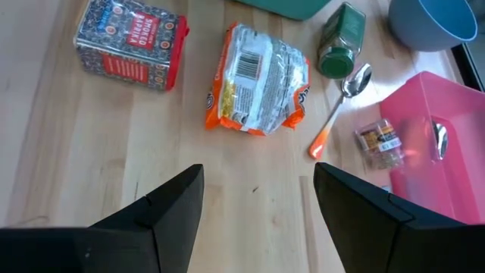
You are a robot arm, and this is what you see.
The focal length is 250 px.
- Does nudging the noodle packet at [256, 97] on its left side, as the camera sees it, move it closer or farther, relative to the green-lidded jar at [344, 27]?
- Closer
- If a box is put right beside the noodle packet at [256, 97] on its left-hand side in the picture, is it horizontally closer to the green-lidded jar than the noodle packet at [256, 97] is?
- No
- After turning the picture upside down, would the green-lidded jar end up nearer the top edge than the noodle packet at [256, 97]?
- No
